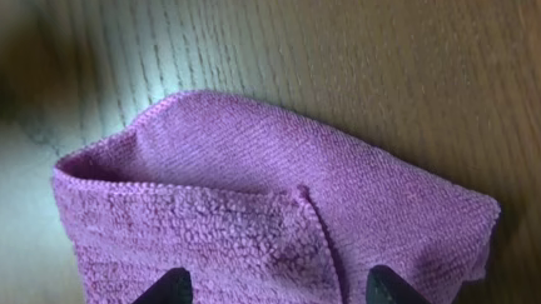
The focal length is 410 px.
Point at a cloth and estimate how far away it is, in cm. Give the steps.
Position in the image: (232, 192)
Edge pixels: (67, 233), (489, 231)
Apparent size = sqrt((489 - 67)^2 + (233 - 231)^2) = 422 px
Physical size ≈ 15.3 cm
Distance = focal length * physical size / apparent size = 410 * 15.3 / 422 = 14.9 cm
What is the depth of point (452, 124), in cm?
14.9
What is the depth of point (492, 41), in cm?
14.6
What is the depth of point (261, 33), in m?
0.160
